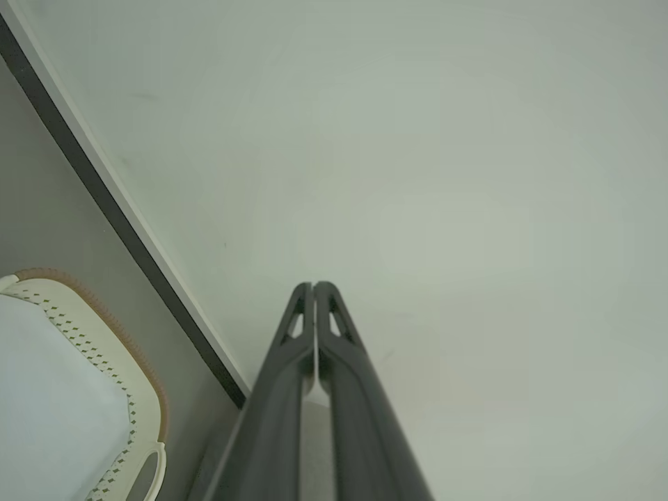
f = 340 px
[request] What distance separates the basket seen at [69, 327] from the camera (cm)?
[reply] About 39.0 cm
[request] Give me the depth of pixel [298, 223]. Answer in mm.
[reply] About 615 mm
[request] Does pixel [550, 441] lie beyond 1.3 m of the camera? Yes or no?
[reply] No
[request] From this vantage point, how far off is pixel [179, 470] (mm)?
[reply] About 641 mm
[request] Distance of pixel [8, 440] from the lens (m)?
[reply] About 0.318 m
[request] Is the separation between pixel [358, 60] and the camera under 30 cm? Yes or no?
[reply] No
